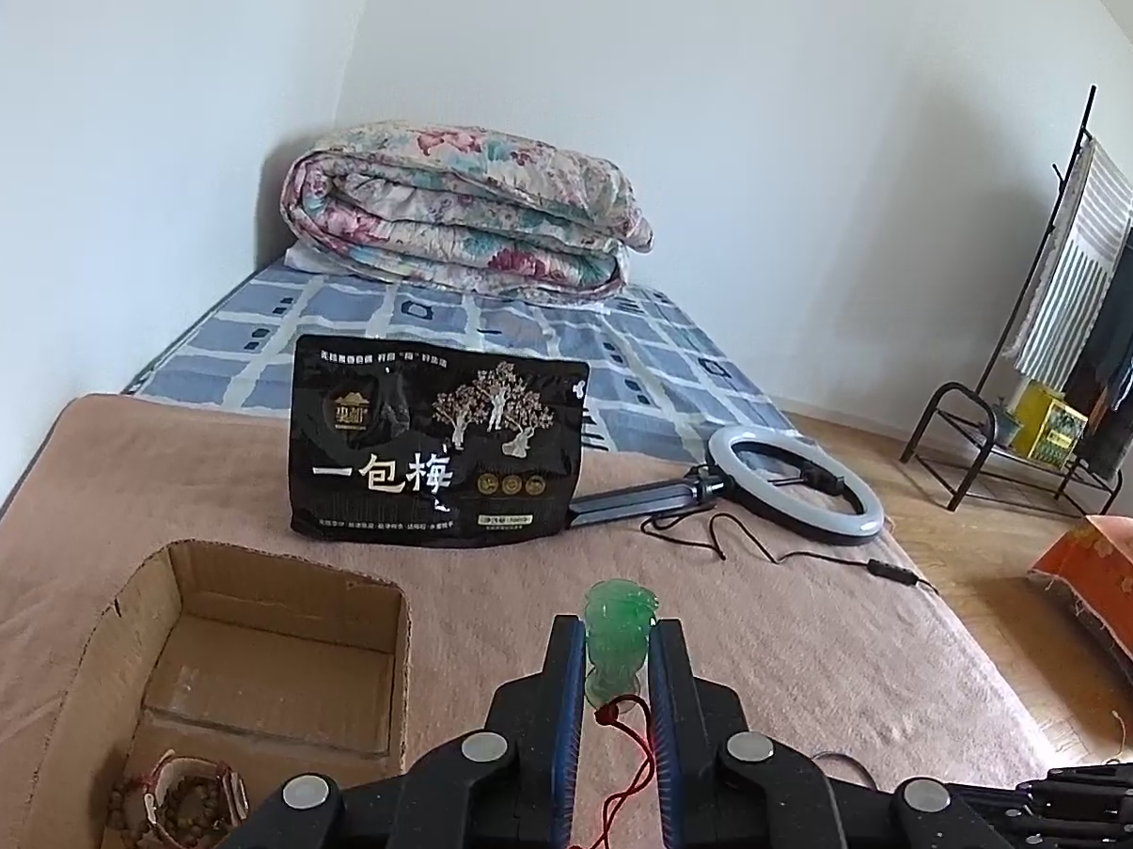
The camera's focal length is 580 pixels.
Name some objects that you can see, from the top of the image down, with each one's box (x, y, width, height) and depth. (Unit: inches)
folded floral quilt: [281, 123, 371, 179]; 39.7 in
black snack bag: [289, 335, 300, 211]; 16.7 in
yellow box: [1011, 381, 77, 87]; 71.6 in
white ring light: [708, 426, 177, 117]; 28.4 in

